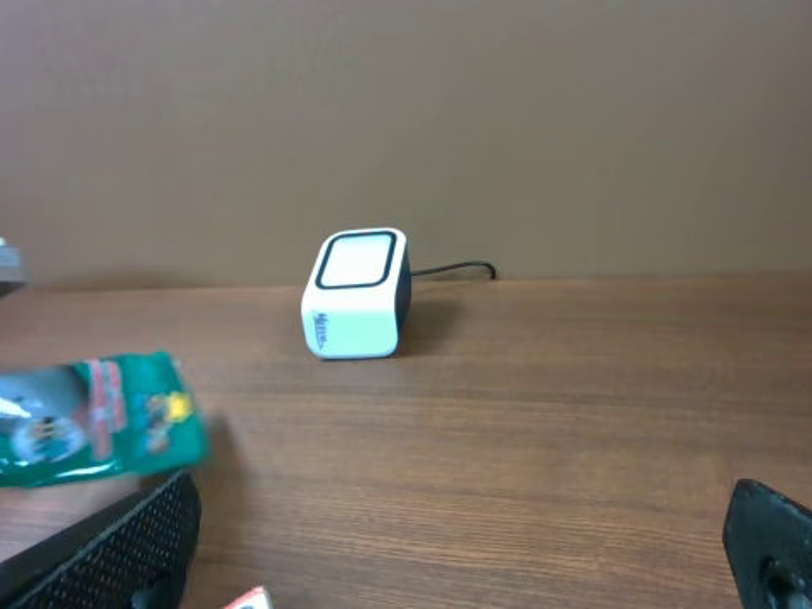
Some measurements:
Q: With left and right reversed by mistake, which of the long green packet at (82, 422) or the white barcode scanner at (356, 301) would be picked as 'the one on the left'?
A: The white barcode scanner
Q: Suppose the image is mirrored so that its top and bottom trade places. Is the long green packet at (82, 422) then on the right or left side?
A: Left
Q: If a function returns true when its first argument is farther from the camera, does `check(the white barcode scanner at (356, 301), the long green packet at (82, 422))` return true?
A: Yes
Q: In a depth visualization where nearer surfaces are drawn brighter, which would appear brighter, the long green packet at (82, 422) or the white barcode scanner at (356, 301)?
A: The long green packet
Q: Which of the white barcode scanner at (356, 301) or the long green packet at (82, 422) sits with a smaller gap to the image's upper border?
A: The white barcode scanner
